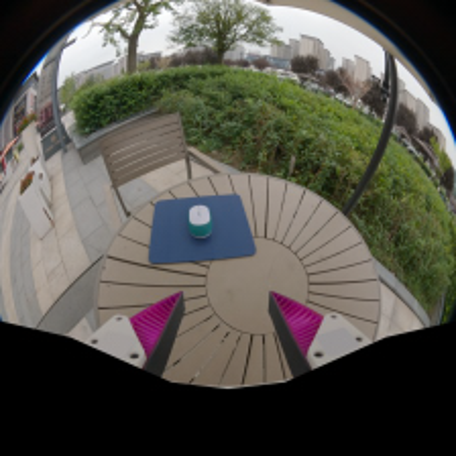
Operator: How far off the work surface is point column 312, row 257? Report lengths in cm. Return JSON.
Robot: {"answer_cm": 0.0}
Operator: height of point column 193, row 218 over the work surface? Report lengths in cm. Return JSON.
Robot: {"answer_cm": 4.7}
